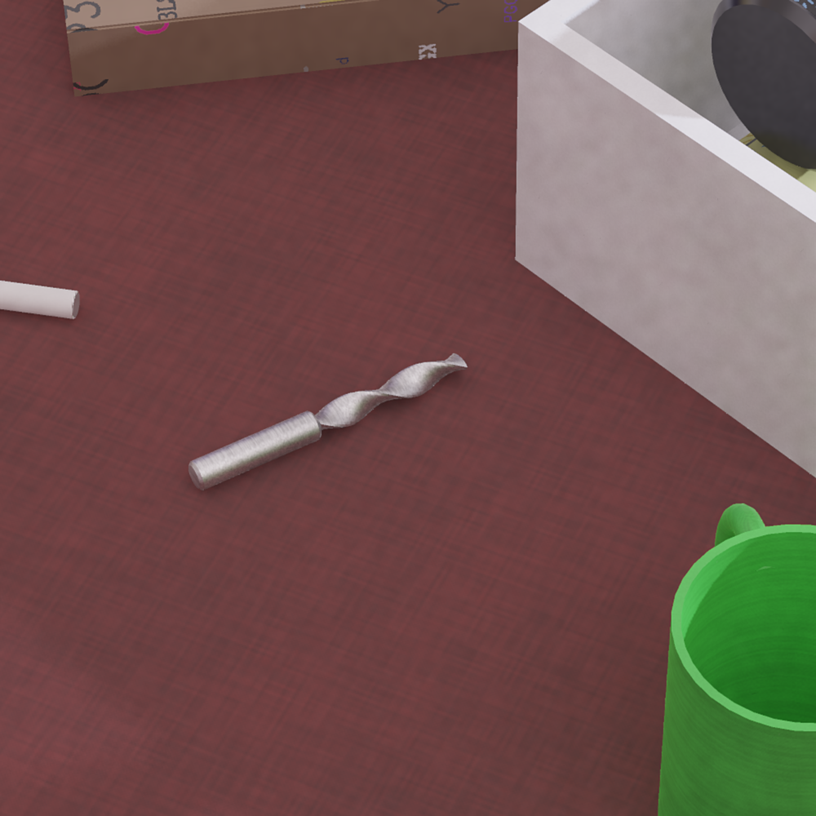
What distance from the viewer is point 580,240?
4.098 feet

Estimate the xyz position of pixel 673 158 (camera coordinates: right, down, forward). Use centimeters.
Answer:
(9.2, -8.6, 117.6)

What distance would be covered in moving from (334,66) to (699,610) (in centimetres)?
37.4

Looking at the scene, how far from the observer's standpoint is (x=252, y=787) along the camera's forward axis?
1.13m

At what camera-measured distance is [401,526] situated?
1204 mm

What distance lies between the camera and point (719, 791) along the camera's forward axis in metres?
1.05

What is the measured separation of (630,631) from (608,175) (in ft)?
0.54

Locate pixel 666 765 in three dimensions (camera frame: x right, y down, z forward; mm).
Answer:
(82, 114, 1083)

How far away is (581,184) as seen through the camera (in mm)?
1228

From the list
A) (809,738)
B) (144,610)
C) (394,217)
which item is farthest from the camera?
(394,217)

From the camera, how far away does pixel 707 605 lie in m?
1.07

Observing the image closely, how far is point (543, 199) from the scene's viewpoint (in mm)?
1254

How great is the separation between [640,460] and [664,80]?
15.2 centimetres

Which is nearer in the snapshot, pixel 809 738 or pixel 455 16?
pixel 809 738

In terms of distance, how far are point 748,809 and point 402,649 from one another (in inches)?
6.47

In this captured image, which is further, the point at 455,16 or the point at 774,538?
the point at 455,16

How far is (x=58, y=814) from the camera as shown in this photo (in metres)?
1.12

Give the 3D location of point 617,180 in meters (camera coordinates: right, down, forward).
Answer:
(0.074, -0.081, 1.210)

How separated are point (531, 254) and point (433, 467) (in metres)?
0.10

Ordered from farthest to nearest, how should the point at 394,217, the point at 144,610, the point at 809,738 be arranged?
the point at 394,217, the point at 144,610, the point at 809,738

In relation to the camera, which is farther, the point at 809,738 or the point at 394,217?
the point at 394,217

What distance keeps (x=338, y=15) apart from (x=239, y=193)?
85mm

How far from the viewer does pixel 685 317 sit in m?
1.22
